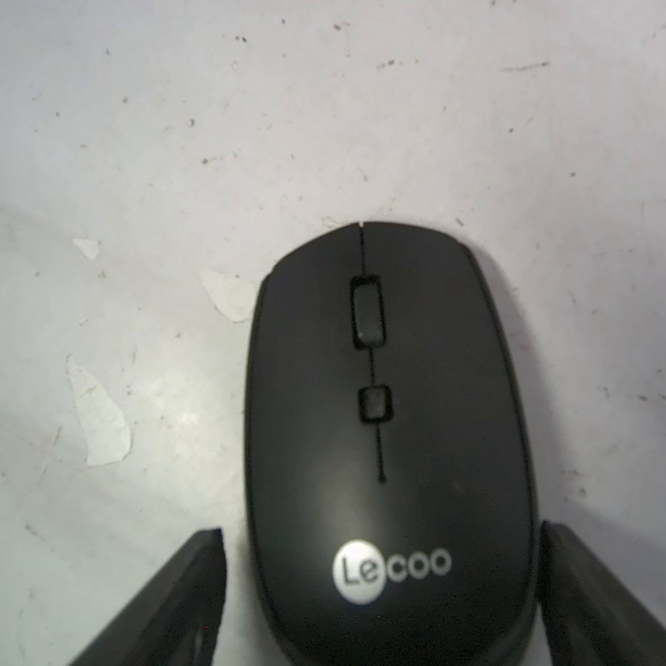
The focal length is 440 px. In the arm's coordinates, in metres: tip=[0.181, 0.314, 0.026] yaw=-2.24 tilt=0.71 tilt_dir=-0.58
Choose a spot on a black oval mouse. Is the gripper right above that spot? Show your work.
Black oval mouse: at (392, 513)
Spot straight below the gripper: (377, 552)
Offset right in the picture ~ 0.003 m
Offset up in the picture ~ 0.010 m
Picture right, in the arm's axes = (cos(yaw), sin(yaw)) = (cos(-2.24), sin(-2.24)) = (-0.620, -0.784)
Picture up, in the arm's axes = (-sin(yaw), cos(yaw)) = (0.784, -0.620)
Move = offset right * picture right + offset up * picture up = 0.003 * (-0.620, -0.784) + 0.010 * (0.784, -0.620) = (0.006, -0.009) m
Target = tip + move = (0.181, 0.314) + (0.006, -0.009) = (0.187, 0.305) m
Distance to move = sqrt(0.006**2 + (-0.009)**2) = 0.011 m
Lined up (within 0.02 m)? 0.011 < 0.02, so yes
